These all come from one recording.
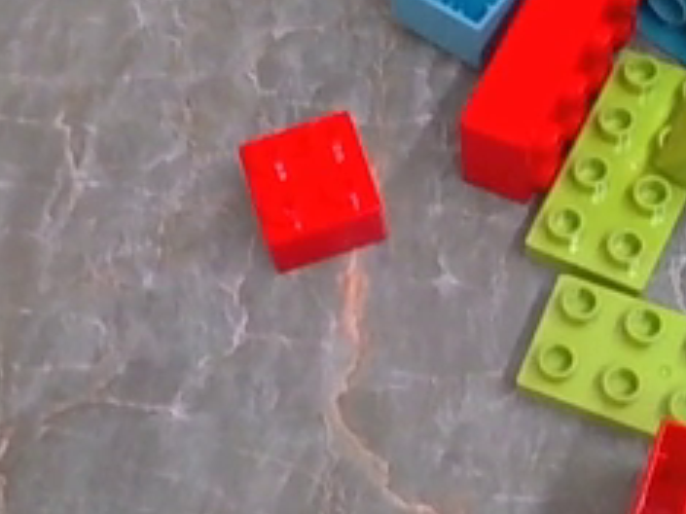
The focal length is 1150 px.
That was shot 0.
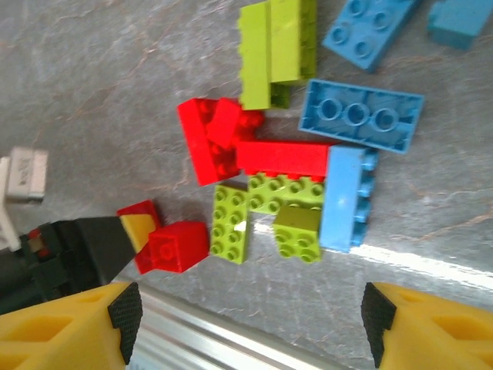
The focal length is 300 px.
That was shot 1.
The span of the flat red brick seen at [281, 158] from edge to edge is 0.8 in.
